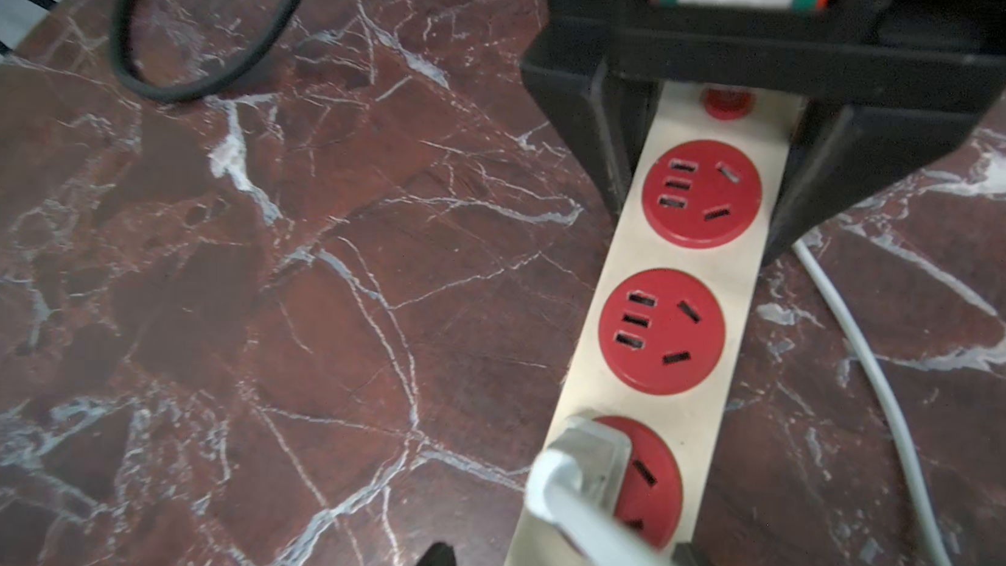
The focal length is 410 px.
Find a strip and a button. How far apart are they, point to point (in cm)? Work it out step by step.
Strip: at (686, 257), depth ~ 12.7 cm
Button: at (727, 103), depth ~ 13.9 cm
Gap in the image plane ~ 5.3 cm
Depth gap = 13.9 - 12.7 = 1.2 cm
Distance = sqrt(gap in the image plane**2 + depth gap**2) = sqrt(5.3**2 + 1.2**2) = 5.4 cm
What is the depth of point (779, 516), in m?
0.133
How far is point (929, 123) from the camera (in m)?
0.073
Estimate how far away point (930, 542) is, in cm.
12.3
